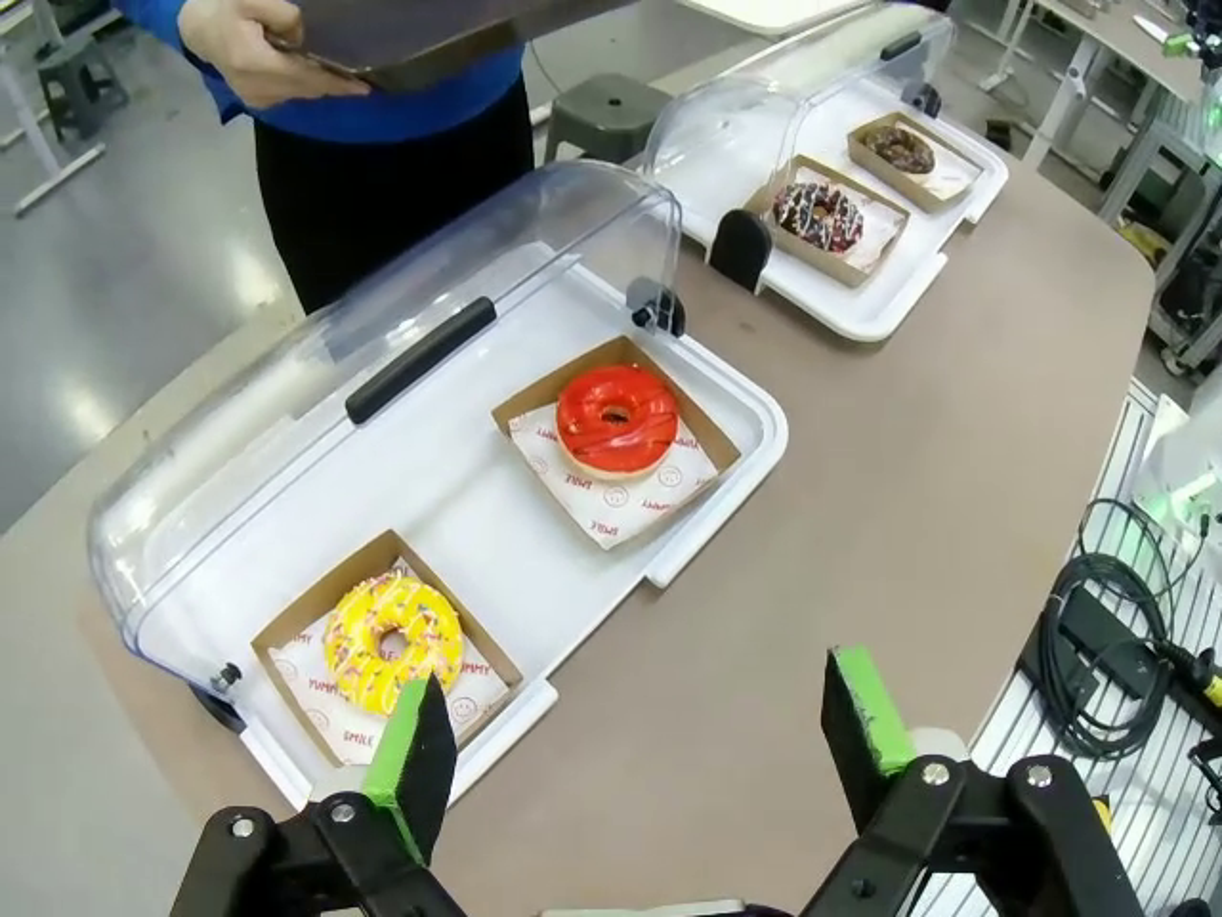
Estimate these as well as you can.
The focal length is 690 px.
In pixel coordinates, is x of the red glazed donut at (617, 411) minus x of the yellow donut at (392, 602) negative or positive?
positive
Which piece, right or left, would the yellow donut at (392, 602) land in if the picture were sliced top to bottom at a point between the yellow donut at (392, 602) and the red glazed donut at (617, 411)?
left
